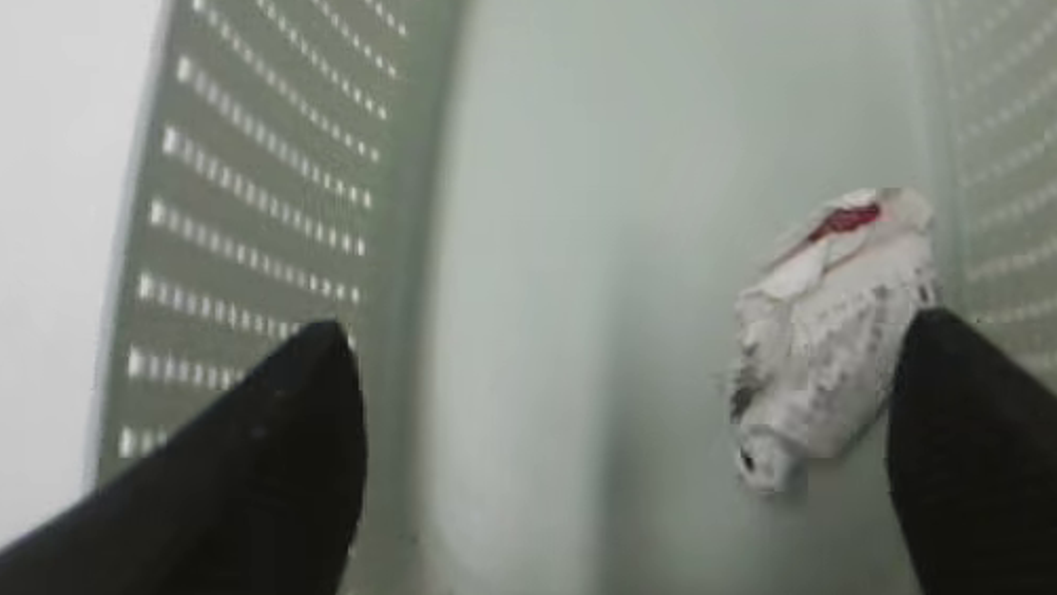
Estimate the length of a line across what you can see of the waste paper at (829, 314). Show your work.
Real size ≈ 7.0 cm
Edge pixels: (745, 481), (893, 189)
Size in pixels = √((893 − 745)² + (481 − 189)²) = 327 px
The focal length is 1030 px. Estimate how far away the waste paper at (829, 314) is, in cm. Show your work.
Distance from the camera = focal length × real size ÷ size in pixels = 1030 × 7.0 ÷ 327 = 22.0 cm
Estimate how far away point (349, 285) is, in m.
0.22
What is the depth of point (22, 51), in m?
0.24
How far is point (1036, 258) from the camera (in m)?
0.20
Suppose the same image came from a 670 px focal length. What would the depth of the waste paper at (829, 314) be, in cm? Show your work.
Distance from the camera = focal length × real size ÷ size in pixels = 670 × 7.0 ÷ 327 = 14.3 cm
